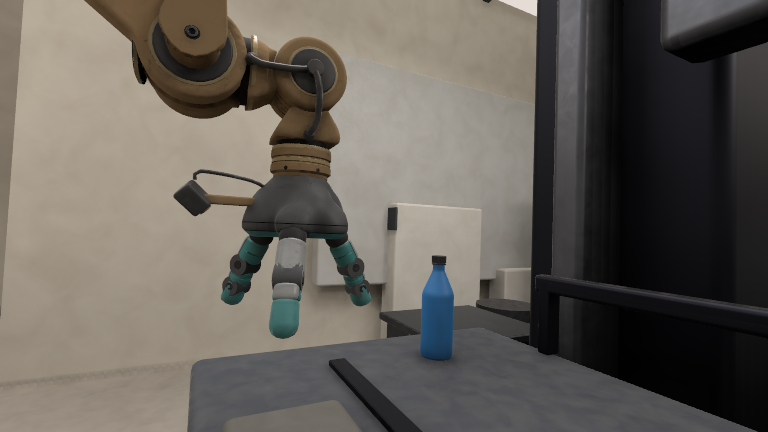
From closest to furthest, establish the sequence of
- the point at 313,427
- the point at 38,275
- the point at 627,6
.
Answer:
the point at 313,427
the point at 627,6
the point at 38,275

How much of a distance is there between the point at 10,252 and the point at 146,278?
36.46 inches

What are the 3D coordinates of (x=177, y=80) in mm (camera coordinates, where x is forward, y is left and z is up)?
(297, 168, 110)

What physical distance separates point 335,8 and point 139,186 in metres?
2.737

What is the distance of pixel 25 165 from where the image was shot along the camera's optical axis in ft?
9.381

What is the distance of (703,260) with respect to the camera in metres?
0.830

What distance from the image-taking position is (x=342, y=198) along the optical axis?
3805 mm

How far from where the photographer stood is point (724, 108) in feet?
2.689

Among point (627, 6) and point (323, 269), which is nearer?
point (627, 6)

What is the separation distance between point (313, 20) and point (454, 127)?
200.0 cm

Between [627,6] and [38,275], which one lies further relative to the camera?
[38,275]

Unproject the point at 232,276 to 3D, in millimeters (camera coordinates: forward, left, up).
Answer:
(385, 160, -64)

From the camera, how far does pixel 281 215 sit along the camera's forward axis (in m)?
0.317

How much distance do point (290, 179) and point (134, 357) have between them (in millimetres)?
3726

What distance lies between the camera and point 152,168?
10.637 feet

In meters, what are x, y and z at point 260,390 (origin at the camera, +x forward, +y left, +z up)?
(0.604, 0.205, -0.290)

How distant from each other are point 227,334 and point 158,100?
7.385 feet

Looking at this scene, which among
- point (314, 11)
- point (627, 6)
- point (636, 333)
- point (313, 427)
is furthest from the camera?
point (314, 11)

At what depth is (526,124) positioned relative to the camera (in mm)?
5042

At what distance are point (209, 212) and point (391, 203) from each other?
6.060 feet

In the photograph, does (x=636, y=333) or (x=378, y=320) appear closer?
(x=636, y=333)

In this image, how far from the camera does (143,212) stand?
320.7 centimetres

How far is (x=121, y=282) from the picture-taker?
10.264 ft
